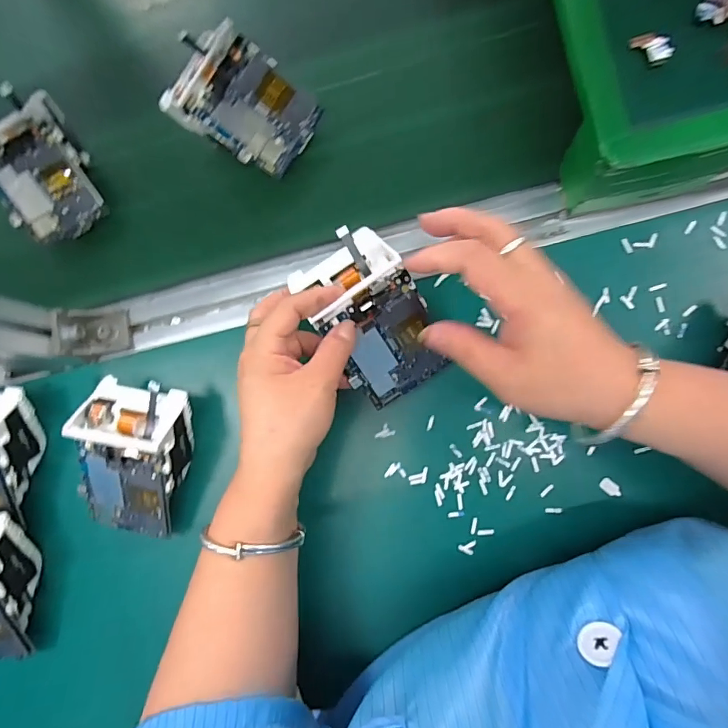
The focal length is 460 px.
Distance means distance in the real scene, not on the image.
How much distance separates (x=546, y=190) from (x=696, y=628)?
11.78 inches

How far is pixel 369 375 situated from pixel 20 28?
0.512 m

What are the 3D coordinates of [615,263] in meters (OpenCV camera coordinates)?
(0.189, -0.075, 0.343)

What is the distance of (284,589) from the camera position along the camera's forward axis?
0.981ft

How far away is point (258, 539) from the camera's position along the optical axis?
27.0 centimetres

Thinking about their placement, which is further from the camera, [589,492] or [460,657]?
[589,492]

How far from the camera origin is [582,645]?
204mm

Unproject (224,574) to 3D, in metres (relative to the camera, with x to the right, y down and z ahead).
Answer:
(-0.082, 0.124, 0.270)

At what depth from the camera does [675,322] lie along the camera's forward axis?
0.334 meters

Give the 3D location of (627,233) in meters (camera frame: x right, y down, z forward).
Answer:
(0.197, -0.098, 0.341)

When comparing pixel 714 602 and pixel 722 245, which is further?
pixel 722 245

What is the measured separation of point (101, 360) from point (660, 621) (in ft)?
1.369

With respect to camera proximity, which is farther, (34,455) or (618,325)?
(34,455)

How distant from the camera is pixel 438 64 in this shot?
38.1 cm

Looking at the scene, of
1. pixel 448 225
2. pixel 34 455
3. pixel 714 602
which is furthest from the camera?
pixel 34 455

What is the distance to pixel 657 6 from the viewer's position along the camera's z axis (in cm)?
26.8

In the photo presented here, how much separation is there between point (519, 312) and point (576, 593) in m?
0.142

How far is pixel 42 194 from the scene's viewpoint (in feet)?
1.245

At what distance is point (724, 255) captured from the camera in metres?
0.336

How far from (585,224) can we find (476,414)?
164 millimetres

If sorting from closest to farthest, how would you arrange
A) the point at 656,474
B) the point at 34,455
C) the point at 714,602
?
the point at 714,602 < the point at 656,474 < the point at 34,455

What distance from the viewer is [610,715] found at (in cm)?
17.0

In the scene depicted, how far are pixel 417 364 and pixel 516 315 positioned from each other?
0.113 m
